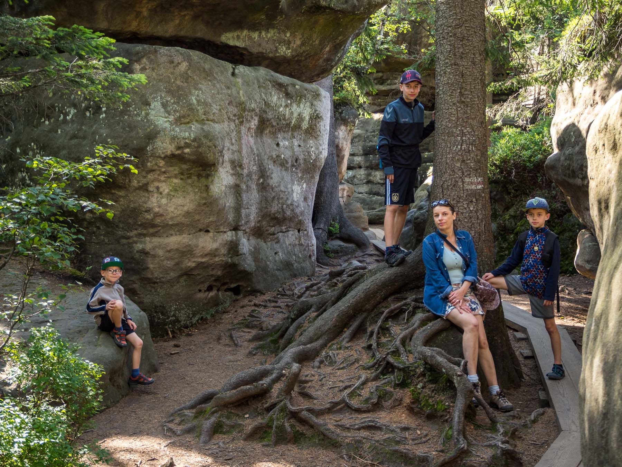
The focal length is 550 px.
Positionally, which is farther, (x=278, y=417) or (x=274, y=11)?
(x=274, y=11)

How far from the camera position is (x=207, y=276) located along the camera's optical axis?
8703mm

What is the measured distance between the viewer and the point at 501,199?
12.2 meters

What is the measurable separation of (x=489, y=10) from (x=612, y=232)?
4862mm

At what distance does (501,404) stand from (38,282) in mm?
5712

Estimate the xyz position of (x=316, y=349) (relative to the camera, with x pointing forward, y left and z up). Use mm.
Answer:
(6340, -62, -1337)

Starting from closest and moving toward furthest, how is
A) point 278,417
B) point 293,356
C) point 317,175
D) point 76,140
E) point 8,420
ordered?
point 8,420 → point 278,417 → point 293,356 → point 76,140 → point 317,175

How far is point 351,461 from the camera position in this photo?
14.6 ft

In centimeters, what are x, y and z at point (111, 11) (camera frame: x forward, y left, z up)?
(784, 286, 317)

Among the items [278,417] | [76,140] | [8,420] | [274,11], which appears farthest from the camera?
[274,11]

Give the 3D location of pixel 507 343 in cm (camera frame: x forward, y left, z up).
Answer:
(588, -211, -118)

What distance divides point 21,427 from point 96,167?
2466 mm

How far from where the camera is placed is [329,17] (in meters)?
9.29

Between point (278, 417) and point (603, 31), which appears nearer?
point (278, 417)

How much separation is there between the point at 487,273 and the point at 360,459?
2442mm

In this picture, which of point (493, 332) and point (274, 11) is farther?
point (274, 11)

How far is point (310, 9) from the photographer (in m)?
9.02

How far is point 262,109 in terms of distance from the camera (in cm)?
939

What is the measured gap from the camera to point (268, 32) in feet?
30.6

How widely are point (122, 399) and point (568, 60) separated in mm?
7120

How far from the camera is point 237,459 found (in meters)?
4.61

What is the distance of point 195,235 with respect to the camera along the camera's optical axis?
8.27 metres

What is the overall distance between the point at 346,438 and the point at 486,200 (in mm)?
2892
